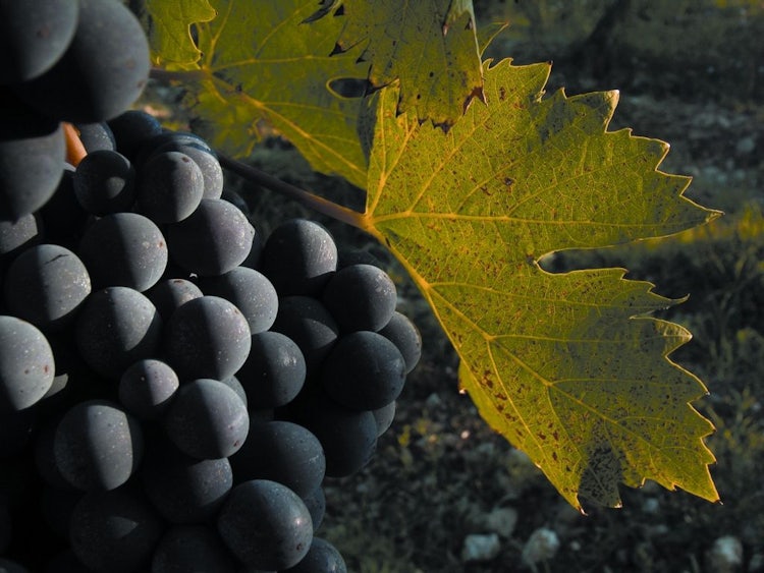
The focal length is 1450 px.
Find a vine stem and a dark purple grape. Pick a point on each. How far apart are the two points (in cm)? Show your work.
Vine stem: pixel (295, 193), depth ≈ 27.3 cm
Dark purple grape: pixel (281, 456), depth ≈ 24.0 cm
Offset across the image ≈ 4.6 cm
Depth offset = 27.3 − 24.0 = 3.3 cm
Total distance = √(offset across the image² + depth offset²) = √(4.6² + 3.3²) = 5.7 cm
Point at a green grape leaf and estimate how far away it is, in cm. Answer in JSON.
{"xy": [532, 313], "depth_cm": 28.3}
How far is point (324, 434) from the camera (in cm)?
25.4
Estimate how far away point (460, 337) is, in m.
0.29
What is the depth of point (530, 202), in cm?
28.1
